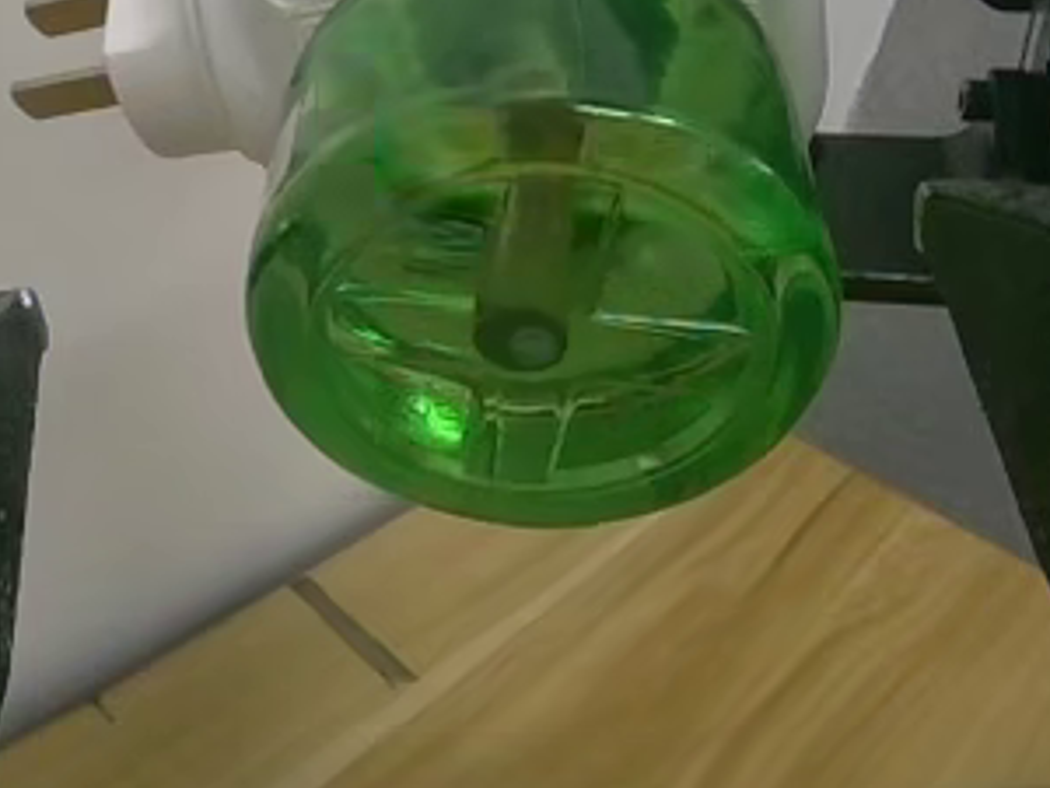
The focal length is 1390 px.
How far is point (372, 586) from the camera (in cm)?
39.8
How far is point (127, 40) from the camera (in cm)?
12.6
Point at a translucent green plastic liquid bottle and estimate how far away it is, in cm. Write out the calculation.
Position in the image: (551, 292)
Edges: (273, 164), (839, 294)
Size in the image = sqrt((839 - 273)^2 + (294 - 164)^2) = 581 px
True size ≈ 4.3 cm
Distance from the camera = focal length * true size / size in the image = 1390 * 4.3 / 581 = 10.3 cm
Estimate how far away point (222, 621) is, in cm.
37.1
